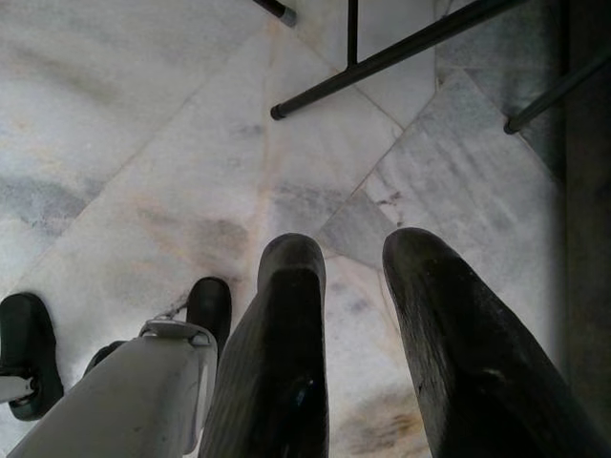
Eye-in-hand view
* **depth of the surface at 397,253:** 0.092 metres.
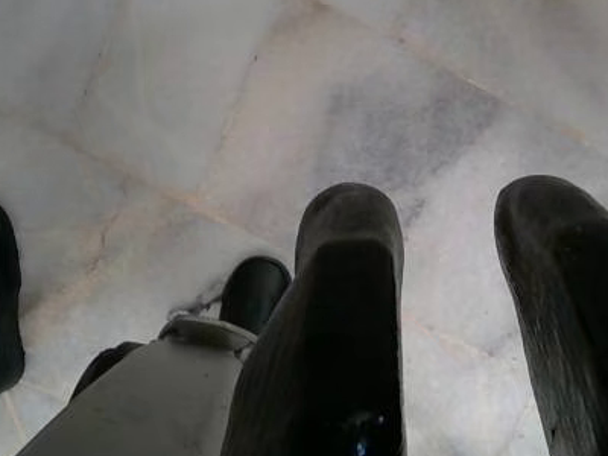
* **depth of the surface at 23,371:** 0.689 metres.
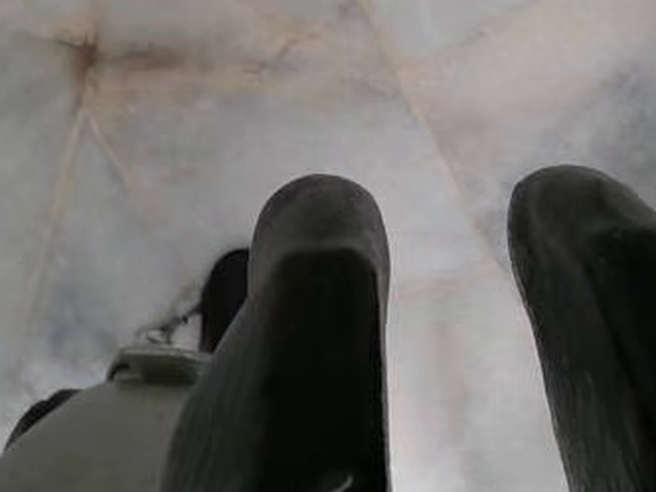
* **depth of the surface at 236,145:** 0.645 metres.
